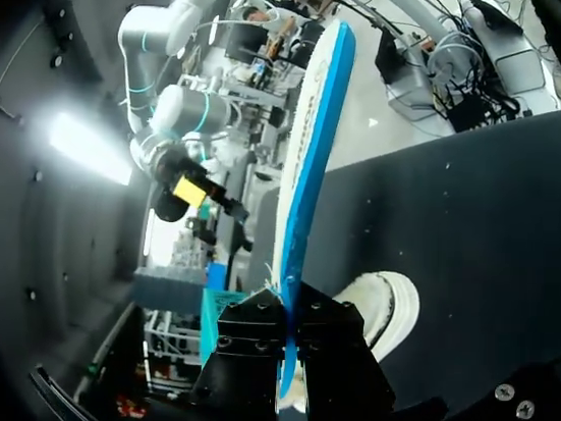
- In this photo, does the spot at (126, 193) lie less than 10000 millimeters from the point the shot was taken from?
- yes
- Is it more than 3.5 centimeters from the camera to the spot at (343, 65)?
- yes
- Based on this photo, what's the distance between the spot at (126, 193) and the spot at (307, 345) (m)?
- 5.412 meters
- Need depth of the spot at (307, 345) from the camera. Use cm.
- 6.6 centimeters
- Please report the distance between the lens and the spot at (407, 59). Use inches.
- 26.6 inches
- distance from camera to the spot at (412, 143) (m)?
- 0.906 meters
